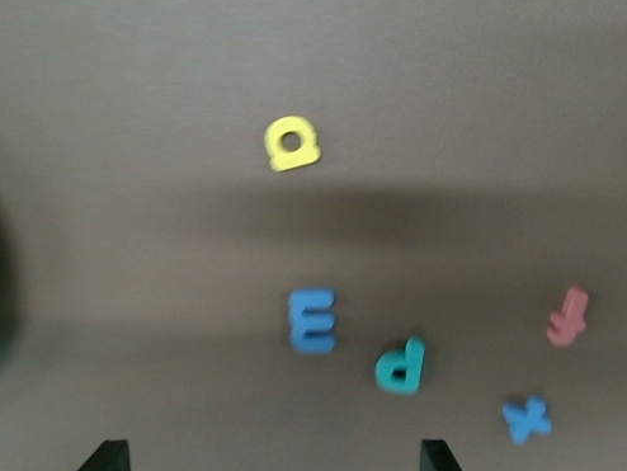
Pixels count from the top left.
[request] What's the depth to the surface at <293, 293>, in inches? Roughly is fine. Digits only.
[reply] 11
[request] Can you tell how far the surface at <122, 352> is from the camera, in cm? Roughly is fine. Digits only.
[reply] 28
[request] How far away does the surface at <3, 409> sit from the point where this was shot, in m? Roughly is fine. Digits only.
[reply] 0.29
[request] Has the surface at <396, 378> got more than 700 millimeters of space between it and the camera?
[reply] No.
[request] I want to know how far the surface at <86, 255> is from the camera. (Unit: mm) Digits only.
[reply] 267
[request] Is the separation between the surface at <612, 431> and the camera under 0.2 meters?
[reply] No.
